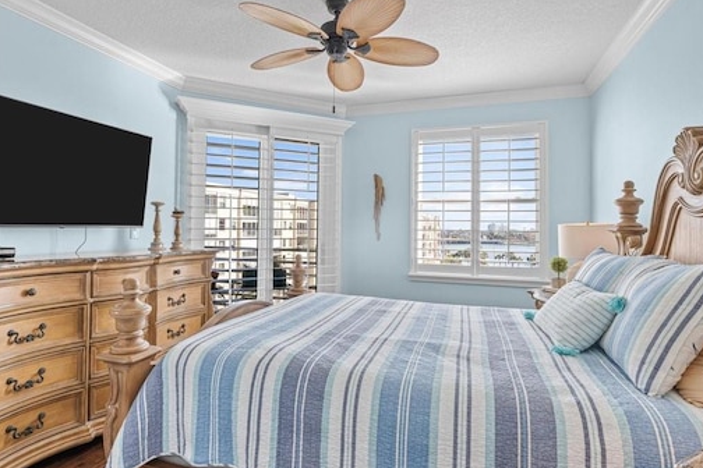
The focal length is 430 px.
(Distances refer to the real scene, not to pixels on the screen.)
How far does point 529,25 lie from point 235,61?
2.29 meters

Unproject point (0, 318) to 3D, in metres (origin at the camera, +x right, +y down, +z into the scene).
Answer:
(-1.67, 0.40, 2.02)

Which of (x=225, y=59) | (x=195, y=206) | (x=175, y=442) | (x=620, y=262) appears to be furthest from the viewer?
(x=195, y=206)

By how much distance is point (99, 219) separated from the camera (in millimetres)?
2976

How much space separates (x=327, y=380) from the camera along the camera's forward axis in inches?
53.1

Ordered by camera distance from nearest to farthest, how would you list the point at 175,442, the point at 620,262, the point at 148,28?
the point at 175,442 < the point at 620,262 < the point at 148,28

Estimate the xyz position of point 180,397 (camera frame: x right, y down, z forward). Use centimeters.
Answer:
(-58, 55, 146)

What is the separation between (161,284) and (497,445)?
250 centimetres

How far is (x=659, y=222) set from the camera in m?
2.18

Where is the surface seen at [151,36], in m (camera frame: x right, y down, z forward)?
(-1.48, -1.46, 3.06)

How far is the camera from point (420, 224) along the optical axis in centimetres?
466

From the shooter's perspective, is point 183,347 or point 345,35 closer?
point 183,347

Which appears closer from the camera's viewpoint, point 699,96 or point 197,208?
point 699,96

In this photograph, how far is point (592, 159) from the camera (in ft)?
13.2

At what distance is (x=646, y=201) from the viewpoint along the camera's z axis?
2.67 metres

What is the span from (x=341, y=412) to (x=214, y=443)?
45cm

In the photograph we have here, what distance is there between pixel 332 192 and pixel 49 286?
2942 millimetres

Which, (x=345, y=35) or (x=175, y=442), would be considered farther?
(x=345, y=35)

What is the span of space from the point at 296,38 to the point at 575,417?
2894 mm

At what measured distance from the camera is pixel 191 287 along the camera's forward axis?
3.34 metres

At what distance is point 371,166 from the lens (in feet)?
15.8

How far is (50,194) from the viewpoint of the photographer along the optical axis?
259 cm

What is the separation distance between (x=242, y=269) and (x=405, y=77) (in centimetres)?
244
